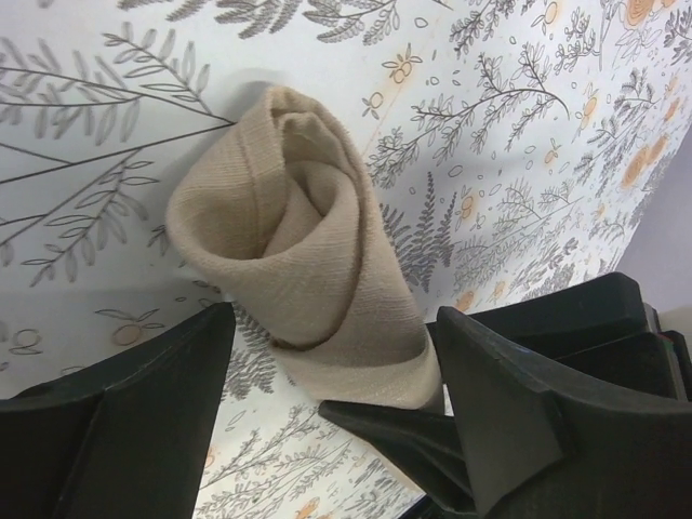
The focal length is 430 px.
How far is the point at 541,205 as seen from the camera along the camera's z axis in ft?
0.94

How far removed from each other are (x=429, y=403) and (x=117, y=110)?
147 millimetres

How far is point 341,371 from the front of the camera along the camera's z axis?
0.501 feet

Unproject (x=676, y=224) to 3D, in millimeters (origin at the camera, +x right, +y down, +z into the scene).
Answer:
(391, -45, 484)

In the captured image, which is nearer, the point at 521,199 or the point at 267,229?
the point at 267,229

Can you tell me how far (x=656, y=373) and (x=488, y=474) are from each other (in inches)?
3.41

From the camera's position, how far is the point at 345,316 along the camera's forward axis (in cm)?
13.5

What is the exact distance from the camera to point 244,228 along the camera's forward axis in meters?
0.13

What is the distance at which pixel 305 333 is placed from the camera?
0.455 feet

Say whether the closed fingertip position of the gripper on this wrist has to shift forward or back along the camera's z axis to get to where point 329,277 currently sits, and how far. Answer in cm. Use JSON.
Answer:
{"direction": "back", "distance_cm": 2.6}

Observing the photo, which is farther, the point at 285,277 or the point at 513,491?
the point at 285,277

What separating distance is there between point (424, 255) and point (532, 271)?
0.16m

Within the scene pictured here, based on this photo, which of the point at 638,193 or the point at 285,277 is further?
the point at 638,193

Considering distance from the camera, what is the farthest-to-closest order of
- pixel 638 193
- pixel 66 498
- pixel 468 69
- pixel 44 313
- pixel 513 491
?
1. pixel 638 193
2. pixel 468 69
3. pixel 44 313
4. pixel 513 491
5. pixel 66 498

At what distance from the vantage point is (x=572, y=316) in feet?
0.54

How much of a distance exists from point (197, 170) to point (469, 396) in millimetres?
96

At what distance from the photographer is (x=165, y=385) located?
9.3cm

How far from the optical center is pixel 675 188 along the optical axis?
0.47 meters

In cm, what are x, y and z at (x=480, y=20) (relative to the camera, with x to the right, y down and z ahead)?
(5.6, -9.6, 16.5)

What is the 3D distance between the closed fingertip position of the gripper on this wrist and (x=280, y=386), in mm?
67

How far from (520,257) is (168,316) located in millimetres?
253

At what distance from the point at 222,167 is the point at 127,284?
46 millimetres

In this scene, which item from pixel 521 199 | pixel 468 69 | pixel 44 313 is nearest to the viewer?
pixel 44 313

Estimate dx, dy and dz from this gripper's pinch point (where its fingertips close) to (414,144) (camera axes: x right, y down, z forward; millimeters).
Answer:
(33, -67, 27)

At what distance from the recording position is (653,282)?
0.52 meters

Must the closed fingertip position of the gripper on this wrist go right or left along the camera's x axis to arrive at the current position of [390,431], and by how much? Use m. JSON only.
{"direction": "right", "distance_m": 0.023}

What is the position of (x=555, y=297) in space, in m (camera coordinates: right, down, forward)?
(0.089, 0.014, 0.172)
